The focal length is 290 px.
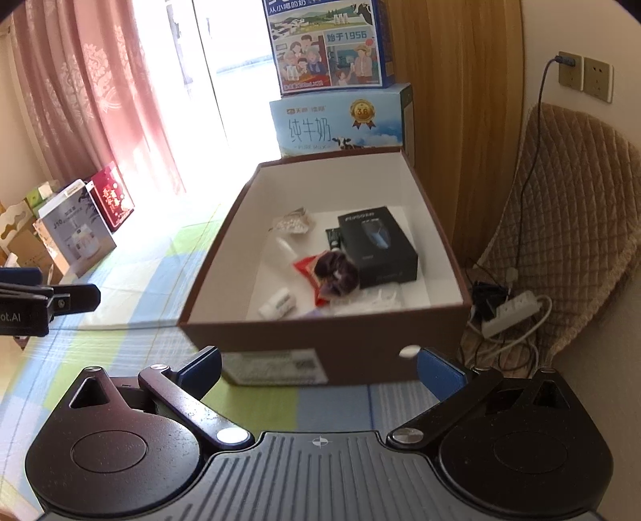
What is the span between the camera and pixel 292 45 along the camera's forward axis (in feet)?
1.476

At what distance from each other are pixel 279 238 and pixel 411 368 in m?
0.308

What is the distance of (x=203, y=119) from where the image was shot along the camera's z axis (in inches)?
56.79

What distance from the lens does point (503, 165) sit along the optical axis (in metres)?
0.697

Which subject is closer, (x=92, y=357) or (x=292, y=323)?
(x=292, y=323)

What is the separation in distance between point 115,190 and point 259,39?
1.215 metres

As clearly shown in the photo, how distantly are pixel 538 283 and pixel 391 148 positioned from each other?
1.593 feet

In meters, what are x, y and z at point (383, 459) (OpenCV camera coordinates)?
(0.013, 0.036, 0.050)

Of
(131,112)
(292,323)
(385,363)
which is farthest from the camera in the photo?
(131,112)

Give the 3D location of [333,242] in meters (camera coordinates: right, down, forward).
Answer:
(0.021, -0.053, 0.446)

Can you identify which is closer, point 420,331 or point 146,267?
point 420,331

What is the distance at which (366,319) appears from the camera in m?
0.216

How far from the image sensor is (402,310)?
0.686ft

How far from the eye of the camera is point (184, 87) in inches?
50.09

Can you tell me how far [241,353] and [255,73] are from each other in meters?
1.633

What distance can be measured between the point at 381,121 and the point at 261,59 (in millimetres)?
1301

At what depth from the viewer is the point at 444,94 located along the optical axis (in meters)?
0.575

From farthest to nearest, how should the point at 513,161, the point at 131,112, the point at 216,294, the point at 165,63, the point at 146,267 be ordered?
the point at 131,112 → the point at 165,63 → the point at 513,161 → the point at 146,267 → the point at 216,294

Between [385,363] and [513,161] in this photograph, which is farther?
[513,161]

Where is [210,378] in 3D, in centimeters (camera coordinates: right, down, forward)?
(-4.4, 4.1, 11.2)

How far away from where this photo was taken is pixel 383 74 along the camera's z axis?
436mm

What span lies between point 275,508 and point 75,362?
526 mm

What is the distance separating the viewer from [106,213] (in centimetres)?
62.1
